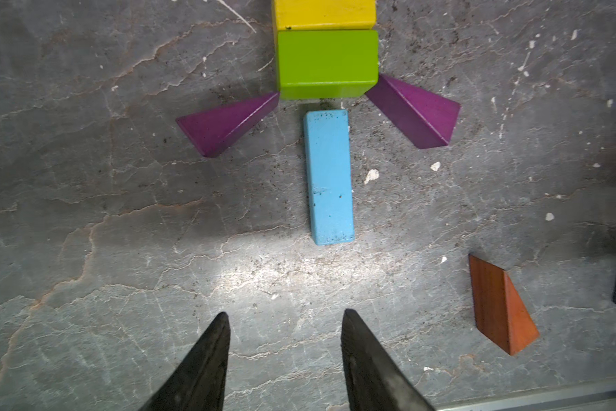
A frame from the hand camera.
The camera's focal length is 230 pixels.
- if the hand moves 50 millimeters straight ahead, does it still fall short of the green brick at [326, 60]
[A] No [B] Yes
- B
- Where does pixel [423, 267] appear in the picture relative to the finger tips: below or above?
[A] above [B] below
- A
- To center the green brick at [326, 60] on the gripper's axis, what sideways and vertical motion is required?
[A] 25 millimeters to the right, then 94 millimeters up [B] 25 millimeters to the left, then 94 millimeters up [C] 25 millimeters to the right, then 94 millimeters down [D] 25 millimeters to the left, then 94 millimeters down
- A
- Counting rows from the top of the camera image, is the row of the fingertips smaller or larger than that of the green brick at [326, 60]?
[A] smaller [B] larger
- B
